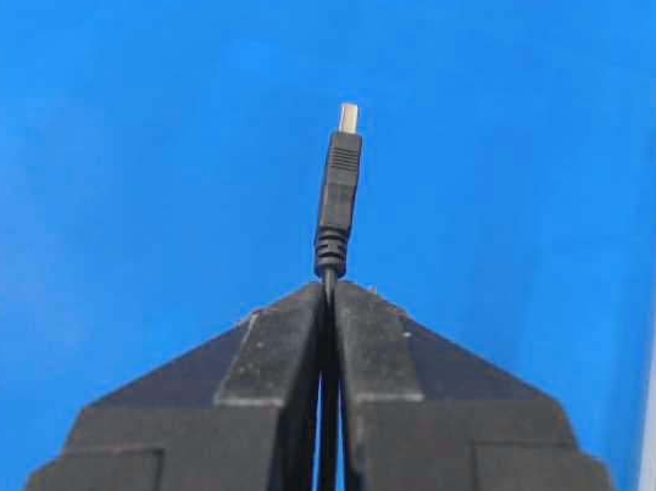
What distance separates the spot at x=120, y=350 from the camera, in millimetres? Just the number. 237
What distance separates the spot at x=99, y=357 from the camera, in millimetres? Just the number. 235
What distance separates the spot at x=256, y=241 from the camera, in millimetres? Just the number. 261
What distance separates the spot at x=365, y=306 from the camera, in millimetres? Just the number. 134
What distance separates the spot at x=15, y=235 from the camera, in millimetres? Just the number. 256
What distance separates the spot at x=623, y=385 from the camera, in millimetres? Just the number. 241
